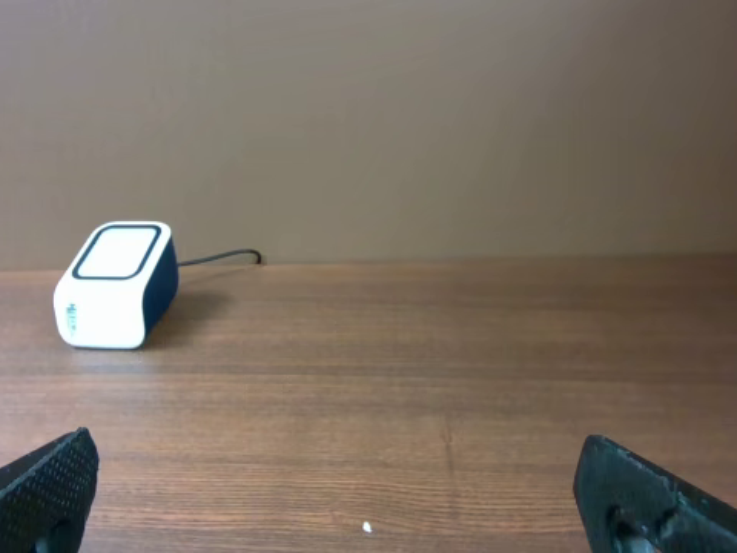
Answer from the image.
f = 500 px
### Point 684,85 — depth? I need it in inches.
Approximately 22.0 inches

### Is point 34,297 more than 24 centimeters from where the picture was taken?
Yes

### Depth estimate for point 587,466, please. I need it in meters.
Approximately 0.094 meters

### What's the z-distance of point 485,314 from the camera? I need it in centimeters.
Approximately 51.4 centimeters

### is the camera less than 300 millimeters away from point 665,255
No

